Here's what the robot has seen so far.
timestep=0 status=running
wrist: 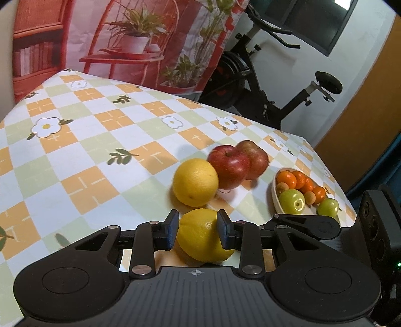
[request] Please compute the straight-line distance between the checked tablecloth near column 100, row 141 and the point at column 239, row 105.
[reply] Around 129.3 cm
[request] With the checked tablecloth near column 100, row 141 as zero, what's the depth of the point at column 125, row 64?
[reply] Around 45.8 cm
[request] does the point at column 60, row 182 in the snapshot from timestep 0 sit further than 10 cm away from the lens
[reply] Yes
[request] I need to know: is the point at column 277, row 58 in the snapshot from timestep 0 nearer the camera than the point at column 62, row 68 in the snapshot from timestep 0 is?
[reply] No
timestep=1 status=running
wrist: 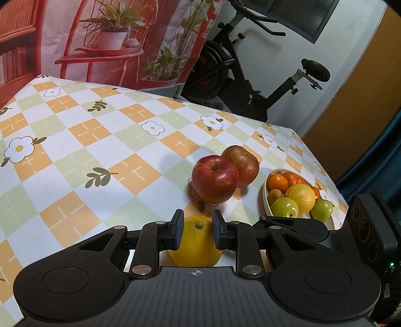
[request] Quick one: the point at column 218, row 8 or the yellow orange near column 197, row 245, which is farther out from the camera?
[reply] The point at column 218, row 8
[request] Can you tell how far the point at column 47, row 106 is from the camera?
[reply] Around 25.4 cm
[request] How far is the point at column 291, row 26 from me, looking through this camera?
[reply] Around 102.1 cm
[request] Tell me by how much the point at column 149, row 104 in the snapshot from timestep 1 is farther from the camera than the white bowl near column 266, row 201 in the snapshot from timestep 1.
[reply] Around 10.6 cm
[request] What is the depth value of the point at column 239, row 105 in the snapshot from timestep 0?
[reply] Around 136.7 cm
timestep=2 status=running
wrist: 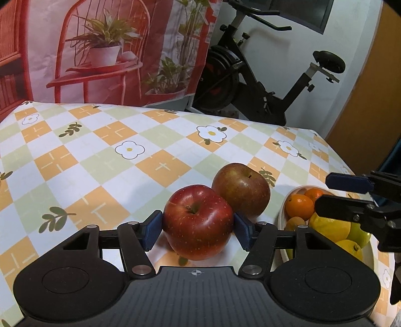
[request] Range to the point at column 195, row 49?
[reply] Around 96.1 cm
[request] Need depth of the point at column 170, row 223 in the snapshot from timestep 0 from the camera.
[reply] Around 11.8 cm
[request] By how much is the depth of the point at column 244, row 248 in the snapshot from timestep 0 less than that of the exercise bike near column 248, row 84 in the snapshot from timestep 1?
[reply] 97.0 cm
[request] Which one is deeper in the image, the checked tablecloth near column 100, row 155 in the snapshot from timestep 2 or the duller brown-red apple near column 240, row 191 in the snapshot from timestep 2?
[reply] The checked tablecloth
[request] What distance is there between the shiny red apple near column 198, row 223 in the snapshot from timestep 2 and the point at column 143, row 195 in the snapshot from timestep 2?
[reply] Around 10.4 cm
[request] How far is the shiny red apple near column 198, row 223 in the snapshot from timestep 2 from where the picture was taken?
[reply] Around 12.6 cm
